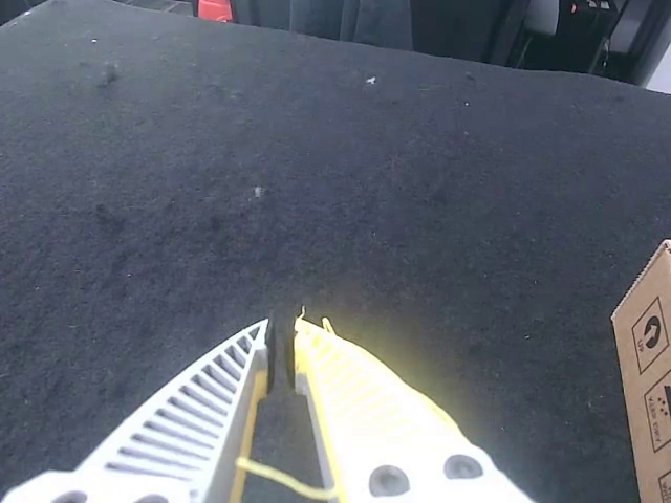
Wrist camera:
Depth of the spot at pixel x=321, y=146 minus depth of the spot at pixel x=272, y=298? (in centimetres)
Around 9.7 centimeters deeper.
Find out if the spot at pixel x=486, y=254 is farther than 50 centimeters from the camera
no
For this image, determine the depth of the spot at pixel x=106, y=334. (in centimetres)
Maybe 25.3 centimeters.
